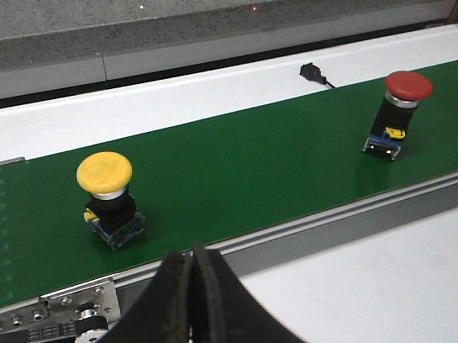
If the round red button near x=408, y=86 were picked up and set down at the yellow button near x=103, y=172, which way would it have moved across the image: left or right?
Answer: left
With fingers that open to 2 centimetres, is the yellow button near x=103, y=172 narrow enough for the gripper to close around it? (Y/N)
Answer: N
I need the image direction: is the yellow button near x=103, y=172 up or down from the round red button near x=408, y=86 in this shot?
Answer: down
